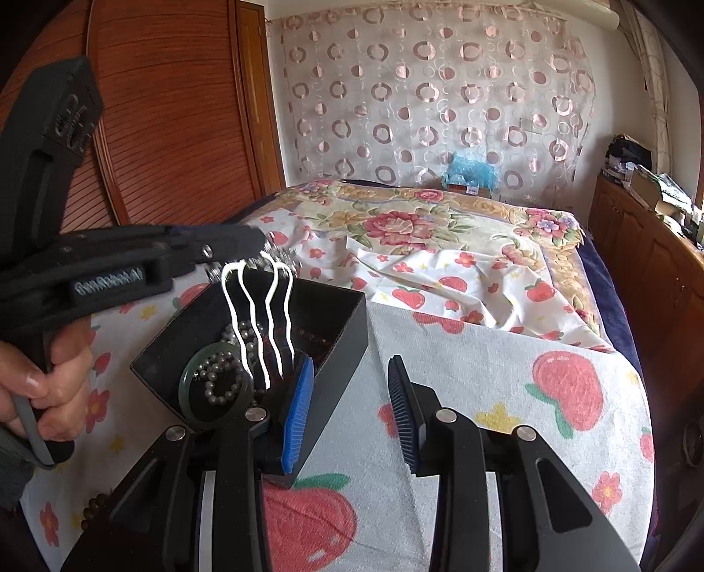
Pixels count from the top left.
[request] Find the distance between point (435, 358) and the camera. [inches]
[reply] 7.9 inches, roughly.
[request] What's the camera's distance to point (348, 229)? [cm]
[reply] I'd say 99.4 centimeters.
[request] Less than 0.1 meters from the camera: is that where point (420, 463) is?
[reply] Yes
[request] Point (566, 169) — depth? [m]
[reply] Maybe 1.248 meters.
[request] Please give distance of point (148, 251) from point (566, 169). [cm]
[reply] About 211.7 centimeters apart.
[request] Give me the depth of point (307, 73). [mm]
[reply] 1524 millimeters from the camera.
